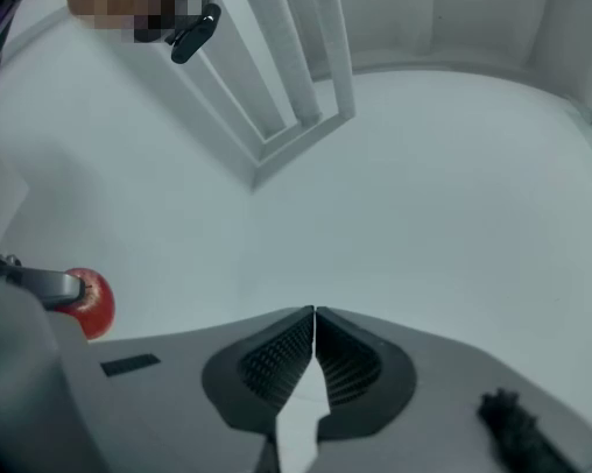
Operator: dist the spot at column 291, row 127 to the spot at column 230, row 153 in cm?
Robot: about 38.8 centimeters
Operator: Distance of the spot at column 302, row 133 relative to the spot at column 317, row 134 in cm?
Robot: about 9.2 centimeters
Operator: Give the depth of the spot at column 261, row 157 relative to the camera. (Unit: cm)
Robot: about 89.7 centimeters
Operator: How far away does the spot at column 230, row 153 sit from the point where this was shot in cm?
Robot: about 73.5 centimeters
Operator: What's the depth to the spot at column 261, row 98 in cm?
Robot: about 70.8 centimeters
Operator: Quick sanity check: the spot at column 317, row 134 more than 100 centimeters out from the camera? Yes or no?
Robot: no
Operator: Estimate depth: the spot at column 302, row 133. (Unit: cm)
Robot: about 82.1 centimeters
Operator: How far does the spot at column 178, row 98 lie from the point of view of this shot in cm?
Robot: about 50.7 centimeters
